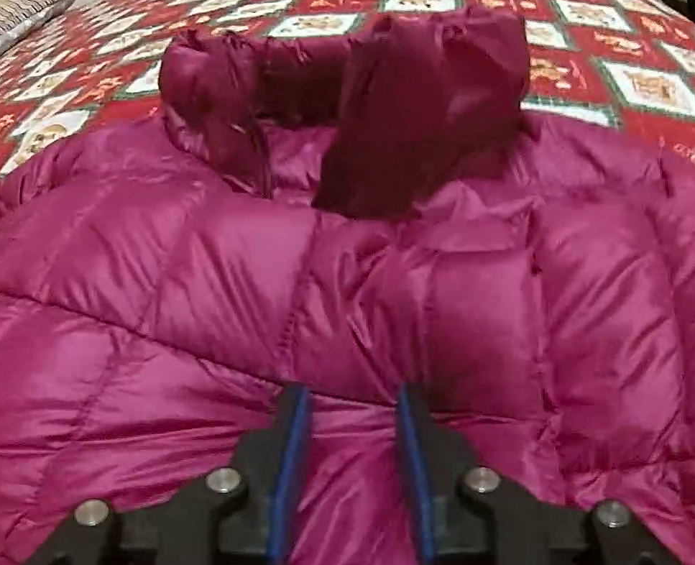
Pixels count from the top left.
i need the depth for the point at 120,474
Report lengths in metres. 0.100 metres
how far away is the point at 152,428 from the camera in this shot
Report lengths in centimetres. 10.9 centimetres
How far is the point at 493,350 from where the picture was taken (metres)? 0.108 metres
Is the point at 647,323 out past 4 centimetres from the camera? yes
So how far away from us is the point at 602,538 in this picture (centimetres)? 5.4 centimetres
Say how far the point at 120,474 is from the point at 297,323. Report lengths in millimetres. 67 millimetres
